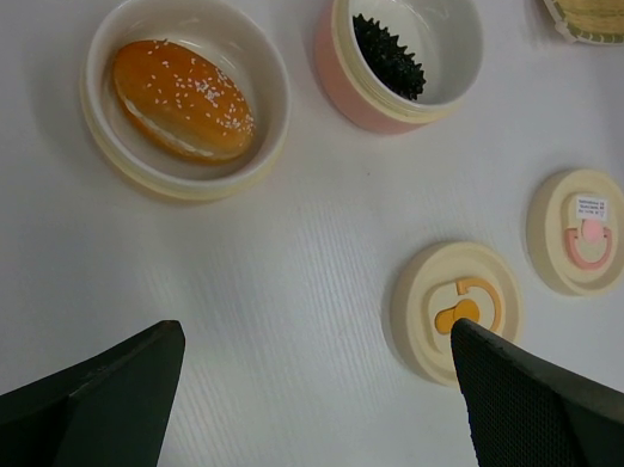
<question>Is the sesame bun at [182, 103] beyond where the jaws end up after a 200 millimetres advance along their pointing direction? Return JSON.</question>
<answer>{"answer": false}</answer>
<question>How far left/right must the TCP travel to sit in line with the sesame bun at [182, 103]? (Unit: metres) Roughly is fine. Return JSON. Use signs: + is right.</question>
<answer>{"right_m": -0.07}</answer>
